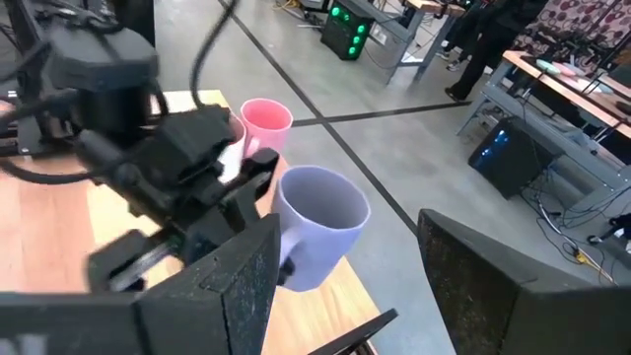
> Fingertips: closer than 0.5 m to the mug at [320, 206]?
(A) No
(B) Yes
(B) Yes
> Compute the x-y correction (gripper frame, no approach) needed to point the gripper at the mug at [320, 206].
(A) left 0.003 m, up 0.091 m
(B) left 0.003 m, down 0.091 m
(B) left 0.003 m, down 0.091 m
